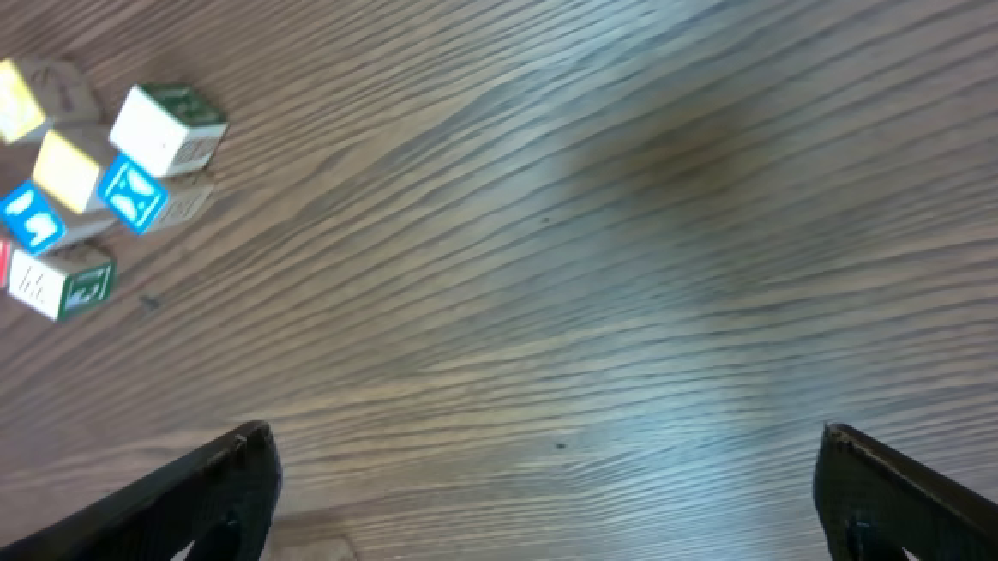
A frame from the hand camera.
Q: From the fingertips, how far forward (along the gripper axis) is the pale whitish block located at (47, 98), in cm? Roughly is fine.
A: 19 cm
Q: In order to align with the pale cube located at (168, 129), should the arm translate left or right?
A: left
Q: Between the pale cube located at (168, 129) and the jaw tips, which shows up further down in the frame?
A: the jaw tips
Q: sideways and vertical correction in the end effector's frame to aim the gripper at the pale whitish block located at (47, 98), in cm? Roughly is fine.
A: left: 24 cm, up: 3 cm
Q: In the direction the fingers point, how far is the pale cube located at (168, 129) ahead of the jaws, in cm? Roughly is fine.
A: 17 cm
